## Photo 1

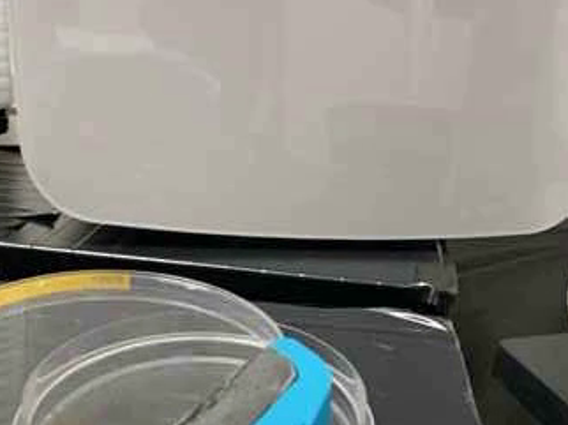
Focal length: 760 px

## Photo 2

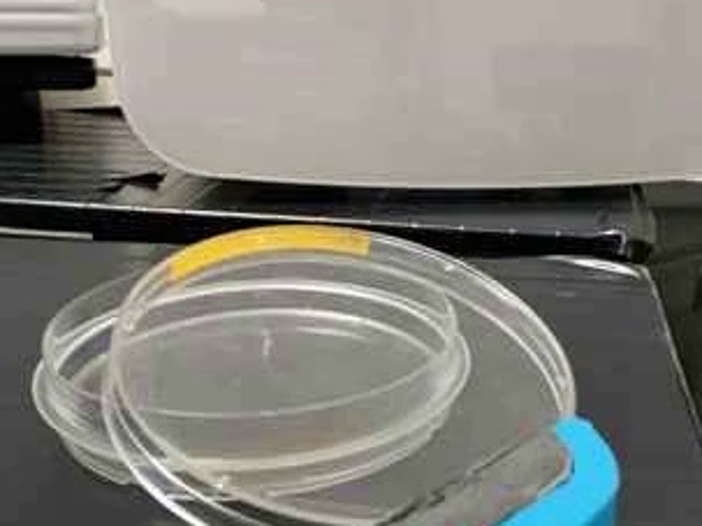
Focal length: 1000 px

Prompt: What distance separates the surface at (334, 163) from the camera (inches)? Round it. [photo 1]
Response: 14 inches

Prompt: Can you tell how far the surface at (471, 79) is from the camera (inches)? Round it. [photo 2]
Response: 15 inches

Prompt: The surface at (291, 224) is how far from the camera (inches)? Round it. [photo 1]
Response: 15 inches

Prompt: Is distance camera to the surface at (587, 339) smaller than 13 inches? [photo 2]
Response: yes

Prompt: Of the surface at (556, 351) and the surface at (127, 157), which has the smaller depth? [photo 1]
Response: the surface at (556, 351)

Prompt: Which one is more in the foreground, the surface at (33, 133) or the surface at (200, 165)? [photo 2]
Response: the surface at (200, 165)

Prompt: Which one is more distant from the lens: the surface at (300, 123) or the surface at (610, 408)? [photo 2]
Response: the surface at (300, 123)

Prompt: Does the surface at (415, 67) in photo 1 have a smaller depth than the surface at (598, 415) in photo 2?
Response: no

